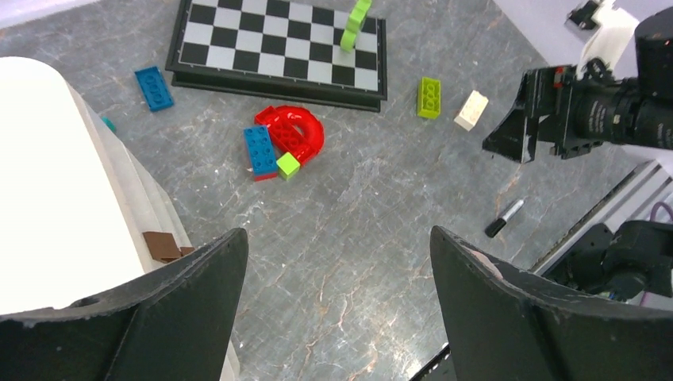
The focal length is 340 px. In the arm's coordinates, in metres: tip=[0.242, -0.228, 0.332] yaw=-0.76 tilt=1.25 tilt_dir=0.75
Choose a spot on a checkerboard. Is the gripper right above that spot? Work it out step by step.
Checkerboard: pixel (272, 39)
Where the gripper would land: (294, 292)
Offset right in the picture ≈ -0.052 m
Offset up in the picture ≈ 0.359 m
Picture right, in the arm's axes = (cos(yaw), sin(yaw)) = (cos(-0.76), sin(-0.76)) = (0.725, -0.689)
Picture up, in the arm's axes = (-sin(yaw), cos(yaw)) = (0.689, 0.725)
Move = offset right * picture right + offset up * picture up = -0.052 * (0.725, -0.689) + 0.359 * (0.689, 0.725) = (0.210, 0.296) m
New position = tip + move = (0.242, -0.228) + (0.210, 0.296) = (0.452, 0.068) m
Distance to move = sqrt(0.210^2 + 0.296^2) = 0.363 m
Lined up (within 0.02 m)? 0.363 >= 0.02, so no
